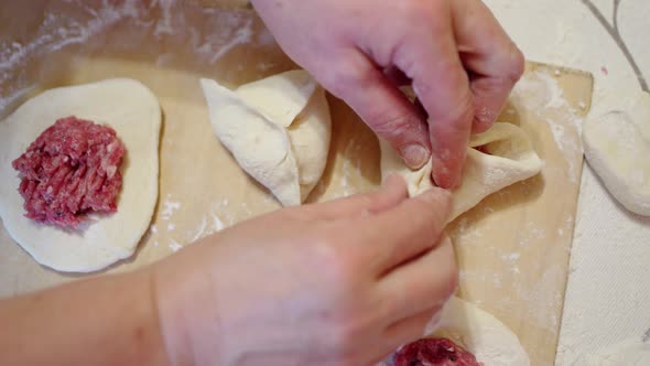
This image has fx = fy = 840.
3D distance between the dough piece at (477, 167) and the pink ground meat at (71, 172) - 8 in.
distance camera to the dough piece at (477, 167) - 16 in.
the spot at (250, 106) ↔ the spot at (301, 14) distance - 2 in.
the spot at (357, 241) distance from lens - 12 in.
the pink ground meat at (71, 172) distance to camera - 17 in.
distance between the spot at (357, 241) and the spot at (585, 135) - 7 in.
